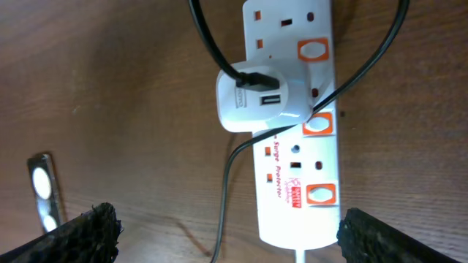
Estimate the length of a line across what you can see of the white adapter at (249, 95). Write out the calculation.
Actual span ≈ 6.4 cm
Edges: (217, 99), (309, 90)
Span in pixels = √((309 - 217)² + (99 - 90)²) = 92 px
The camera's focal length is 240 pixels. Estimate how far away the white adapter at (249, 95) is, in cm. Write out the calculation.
Distance = focal length × actual span / span in pixels = 240 × 6.4 / 92 = 16.7 cm
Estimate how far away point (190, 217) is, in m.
0.272
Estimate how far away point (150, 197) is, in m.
0.300
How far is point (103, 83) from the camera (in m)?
0.321
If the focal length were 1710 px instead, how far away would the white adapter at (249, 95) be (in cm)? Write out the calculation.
Distance = focal length × actual span / span in pixels = 1710 × 6.4 / 92 = 119.0 cm
